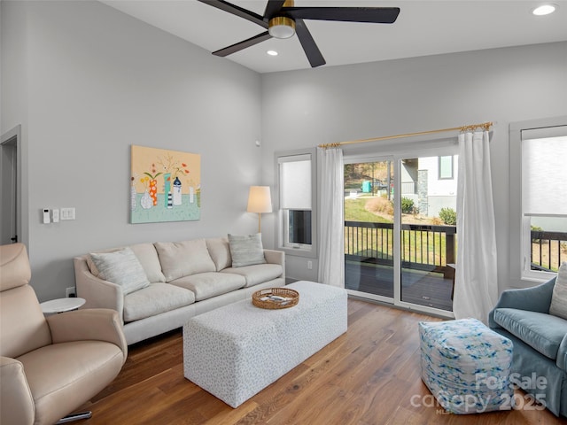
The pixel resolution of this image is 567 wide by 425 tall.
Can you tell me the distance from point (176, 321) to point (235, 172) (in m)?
2.48

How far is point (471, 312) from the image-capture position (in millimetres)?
3432

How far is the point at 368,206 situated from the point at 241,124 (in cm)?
235

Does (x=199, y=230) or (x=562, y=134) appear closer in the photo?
(x=562, y=134)

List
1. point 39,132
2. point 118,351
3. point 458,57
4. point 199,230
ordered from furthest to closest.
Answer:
point 199,230
point 458,57
point 39,132
point 118,351

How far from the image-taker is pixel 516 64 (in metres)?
3.26

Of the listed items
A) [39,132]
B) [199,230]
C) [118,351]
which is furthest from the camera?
[199,230]

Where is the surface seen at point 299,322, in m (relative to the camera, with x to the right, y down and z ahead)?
(0.14, 0.91, 2.65)

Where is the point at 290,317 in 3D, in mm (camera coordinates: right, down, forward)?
(53, 837, 2553)

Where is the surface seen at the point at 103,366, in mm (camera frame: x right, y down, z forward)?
(-1048, 893, 1860)

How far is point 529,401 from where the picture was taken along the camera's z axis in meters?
2.18

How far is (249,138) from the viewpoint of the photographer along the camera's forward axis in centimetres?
518

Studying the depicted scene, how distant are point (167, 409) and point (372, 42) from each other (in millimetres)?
3988

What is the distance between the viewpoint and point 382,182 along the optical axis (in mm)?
4262

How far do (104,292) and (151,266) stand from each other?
2.38 ft

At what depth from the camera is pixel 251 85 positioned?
17.0 feet

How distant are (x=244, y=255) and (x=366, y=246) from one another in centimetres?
169

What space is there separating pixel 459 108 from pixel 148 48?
146 inches

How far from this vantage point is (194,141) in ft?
14.4

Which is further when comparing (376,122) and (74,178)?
(376,122)

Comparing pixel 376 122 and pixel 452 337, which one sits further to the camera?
pixel 376 122

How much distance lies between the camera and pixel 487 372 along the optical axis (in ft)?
6.61

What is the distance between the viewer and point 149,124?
12.7ft
